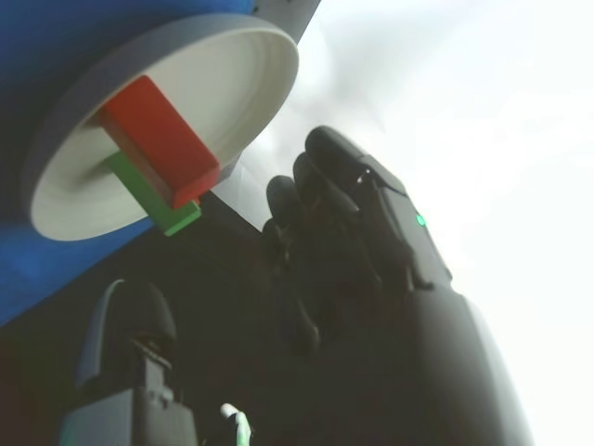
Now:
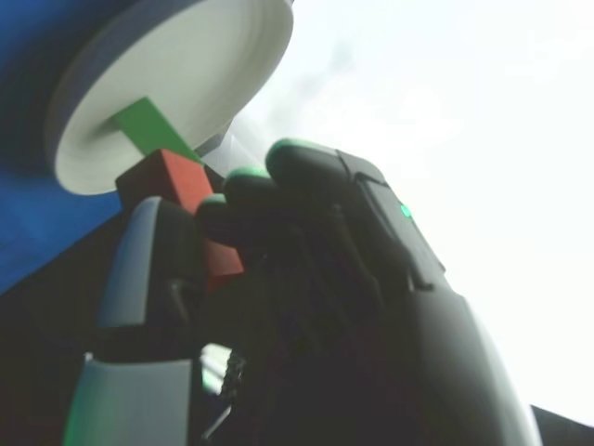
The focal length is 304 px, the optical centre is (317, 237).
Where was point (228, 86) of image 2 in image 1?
[233, 124]
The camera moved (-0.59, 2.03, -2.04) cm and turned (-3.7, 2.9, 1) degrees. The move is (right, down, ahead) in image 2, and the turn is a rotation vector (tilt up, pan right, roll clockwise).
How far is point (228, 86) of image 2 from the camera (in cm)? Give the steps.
Same point in image 1: (233, 124)
Lens distortion: small
Corrected for the turn = (233, 124) rotated by (3.7, -2.9, -1) degrees = (211, 101)
Parallax in x = 211 - 228 = -17 px
Pixels from centre = 211 - 317 = -106 px
Depth = (focal length * move right - pixels from centre * move ahead) / parallax = (304 * (-0.59) - (-106) * (-2.04)) / (-17) = (-179.36 - 216.24) / (-17) = -395.6 / (-17) = 23.3 cm
